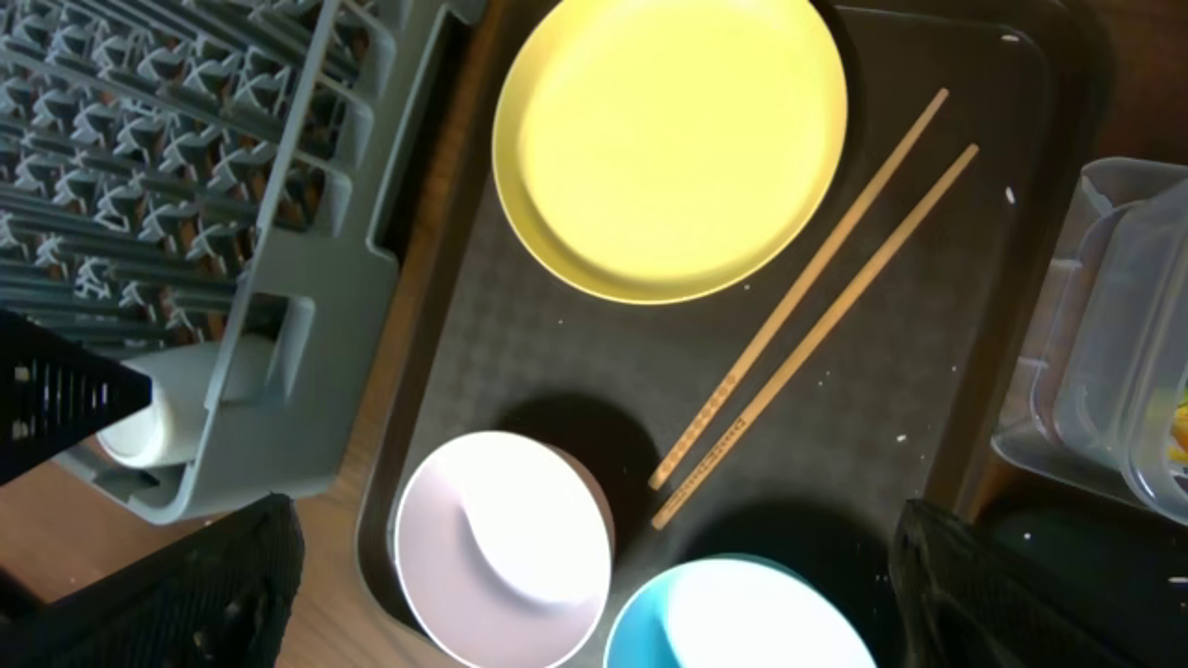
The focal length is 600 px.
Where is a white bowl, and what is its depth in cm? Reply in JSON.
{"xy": [502, 537], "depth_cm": 34.6}
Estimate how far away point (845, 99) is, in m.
0.282
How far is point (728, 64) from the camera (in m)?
0.317
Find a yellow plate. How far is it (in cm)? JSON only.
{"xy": [671, 117], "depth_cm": 32.7}
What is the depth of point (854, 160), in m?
0.296
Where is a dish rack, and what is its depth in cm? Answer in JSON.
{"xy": [212, 117], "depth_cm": 41.5}
